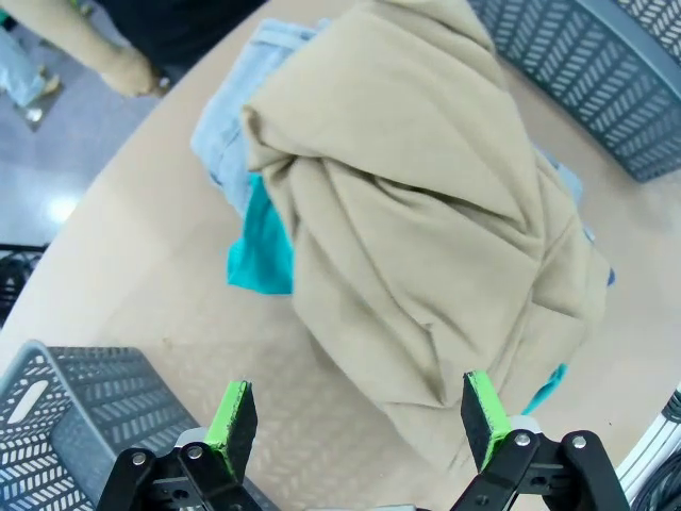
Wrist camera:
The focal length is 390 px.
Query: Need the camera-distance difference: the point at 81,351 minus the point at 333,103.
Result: 0.062 m
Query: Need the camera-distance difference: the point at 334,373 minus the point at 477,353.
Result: 0.125 m
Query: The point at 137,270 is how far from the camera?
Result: 0.336 m
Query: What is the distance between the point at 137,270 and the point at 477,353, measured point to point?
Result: 0.305 m
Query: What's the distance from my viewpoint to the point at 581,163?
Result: 0.304 m
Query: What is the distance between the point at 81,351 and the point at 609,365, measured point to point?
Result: 0.445 m
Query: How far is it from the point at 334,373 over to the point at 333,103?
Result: 0.213 m
